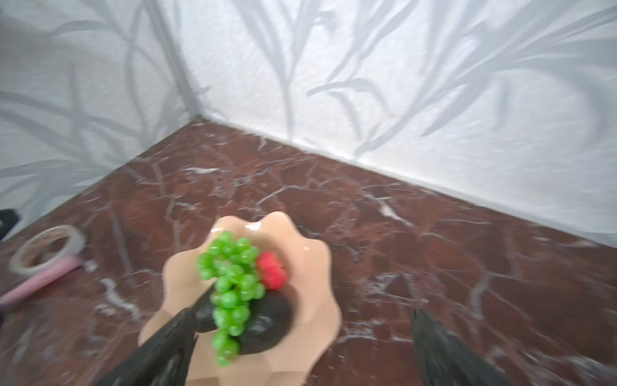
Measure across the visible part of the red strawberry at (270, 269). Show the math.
Real size ≈ 5.3 cm
Edge pixels: (263, 253), (278, 288)
Size in pixels = √((278 - 263)² + (288 - 253)²) = 38 px
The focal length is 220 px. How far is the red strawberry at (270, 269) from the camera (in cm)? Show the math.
Distance = focal length · real size / size in pixels = 220 · 5.3 / 38 = 30.7 cm
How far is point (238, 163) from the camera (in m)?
0.573
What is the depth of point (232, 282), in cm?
26.8
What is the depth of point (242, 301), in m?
0.272
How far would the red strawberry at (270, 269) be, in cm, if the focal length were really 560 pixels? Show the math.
Distance = focal length · real size / size in pixels = 560 · 5.3 / 38 = 78.1 cm
